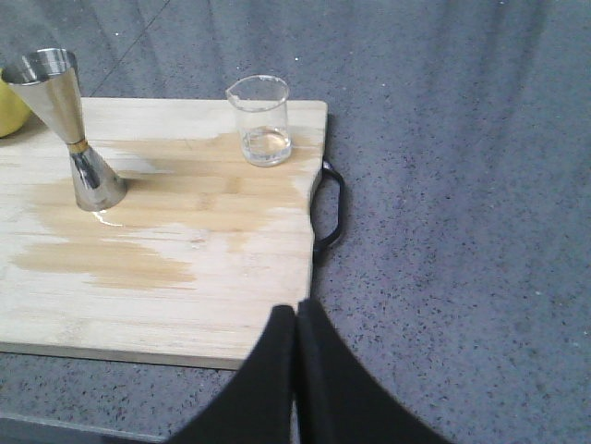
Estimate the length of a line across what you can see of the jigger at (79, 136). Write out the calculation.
Real span ≈ 12.0 cm
Edge pixels: (30, 54), (118, 200)
Apparent span = √((118 − 30)² + (200 − 54)²) = 170 px
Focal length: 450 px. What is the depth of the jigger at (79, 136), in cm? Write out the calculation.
Distance = focal length × real span ÷ apparent span = 450 × 12.0 ÷ 170 = 31.8 cm
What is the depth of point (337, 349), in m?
0.090
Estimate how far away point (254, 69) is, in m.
0.542
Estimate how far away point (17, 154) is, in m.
0.419
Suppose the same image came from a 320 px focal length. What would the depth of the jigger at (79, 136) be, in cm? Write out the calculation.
Distance = focal length × real span ÷ apparent span = 320 × 12.0 ÷ 170 = 22.6 cm
